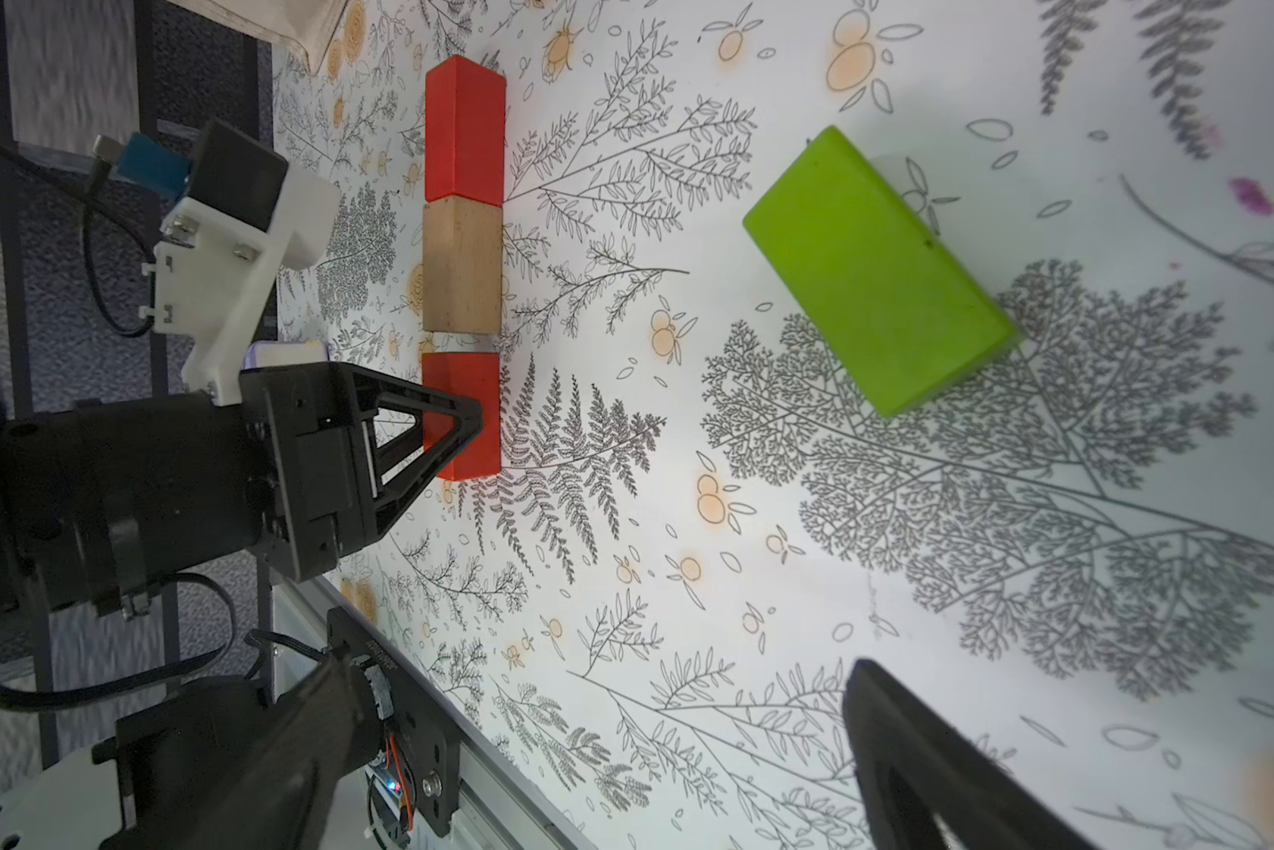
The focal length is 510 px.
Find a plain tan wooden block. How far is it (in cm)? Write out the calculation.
Pixel: (463, 222)
Opposite edges: (424, 264), (501, 264)
Span in the image = 501 − 424 = 77 px
Actual span ≈ 3.8 cm
Distance = focal length × actual span ÷ span in the image = 510 × 3.8 ÷ 77 = 25.2 cm
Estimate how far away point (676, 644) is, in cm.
19.6
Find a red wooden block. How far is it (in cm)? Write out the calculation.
Pixel: (463, 86)
Opposite edges: (425, 129), (504, 131)
Span in the image = √((504 − 425)² + (131 − 129)²) = 79 px
Actual span ≈ 3.9 cm
Distance = focal length × actual span ÷ span in the image = 510 × 3.9 ÷ 79 = 25.2 cm
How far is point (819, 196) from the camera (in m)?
0.12
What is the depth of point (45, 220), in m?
0.44
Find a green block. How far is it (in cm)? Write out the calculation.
Pixel: (903, 314)
Opposite edges: (779, 179), (957, 381)
Span in the image = √((957 − 779)² + (381 − 179)²) = 269 px
Actual span ≈ 6.2 cm
Distance = focal length × actual span ÷ span in the image = 510 × 6.2 ÷ 269 = 11.8 cm
